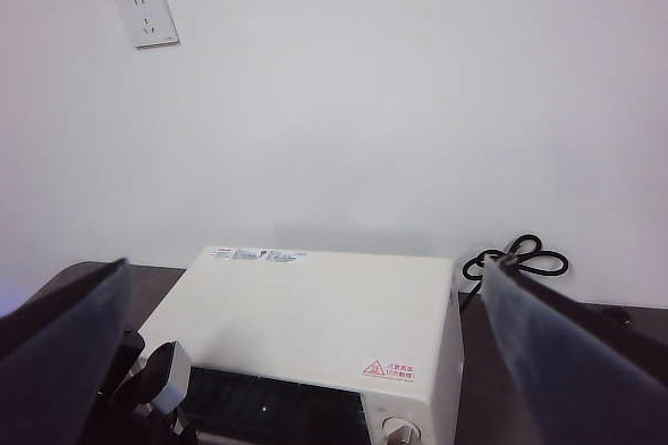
(1) how far to the red warning sticker seen at (390, 368) from the fingertips
A) 0.801 m B) 0.403 m C) 1.592 m D) 0.203 m
Solution: B
